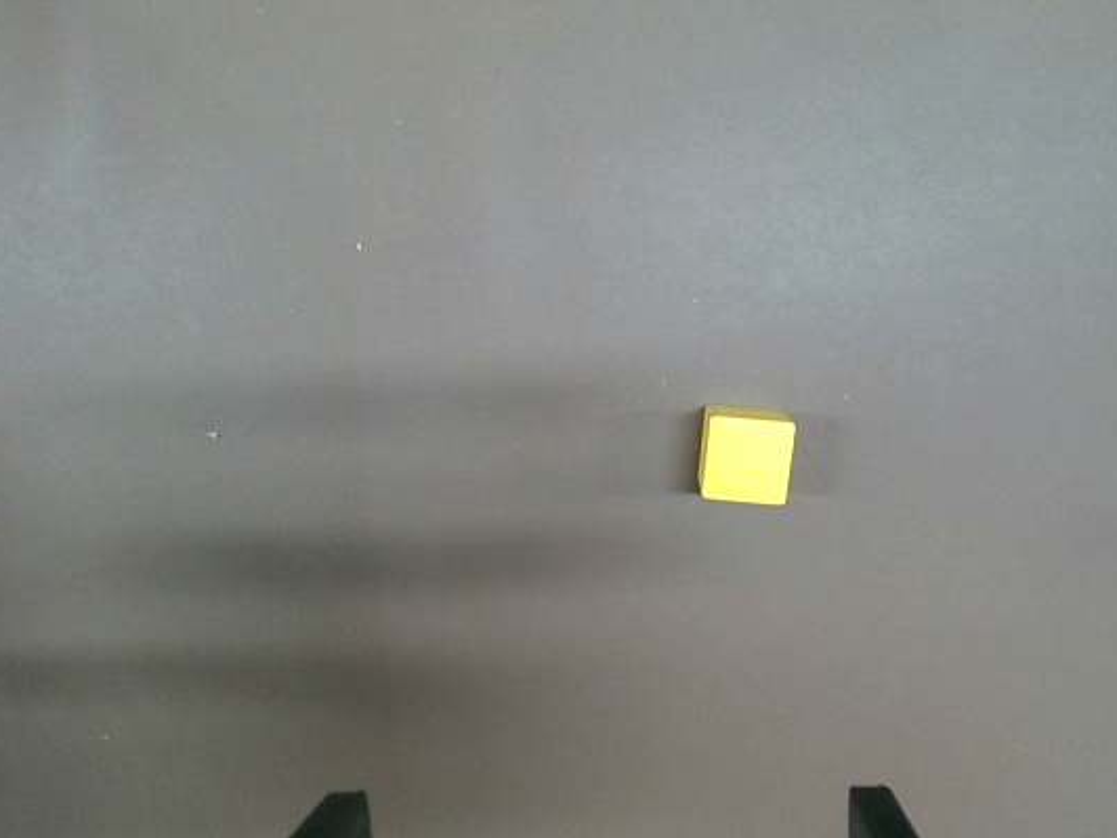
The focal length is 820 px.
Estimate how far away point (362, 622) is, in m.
0.547
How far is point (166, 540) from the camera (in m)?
0.532
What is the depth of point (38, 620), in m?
0.545
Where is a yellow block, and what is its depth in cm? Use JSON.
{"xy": [746, 456], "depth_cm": 48.1}
